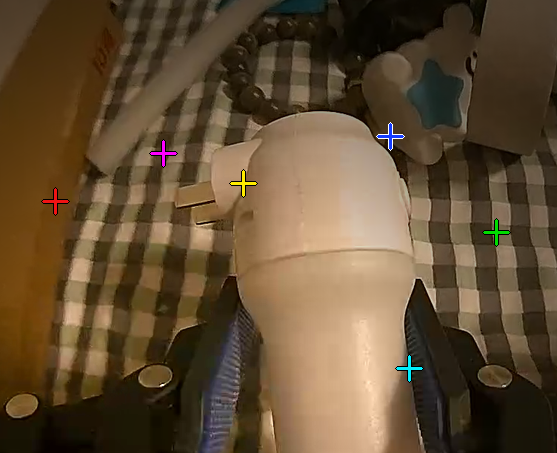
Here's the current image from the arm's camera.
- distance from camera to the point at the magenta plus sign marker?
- 20.7 cm
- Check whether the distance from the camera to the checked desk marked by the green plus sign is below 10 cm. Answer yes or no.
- No
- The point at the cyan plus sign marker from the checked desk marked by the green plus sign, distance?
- 10.4 cm
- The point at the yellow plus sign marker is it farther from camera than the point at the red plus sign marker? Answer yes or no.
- No
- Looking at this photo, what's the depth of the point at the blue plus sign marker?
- 18.6 cm
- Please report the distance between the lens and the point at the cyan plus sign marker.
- 9.6 cm
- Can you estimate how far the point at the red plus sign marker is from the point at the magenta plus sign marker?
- 5.7 cm
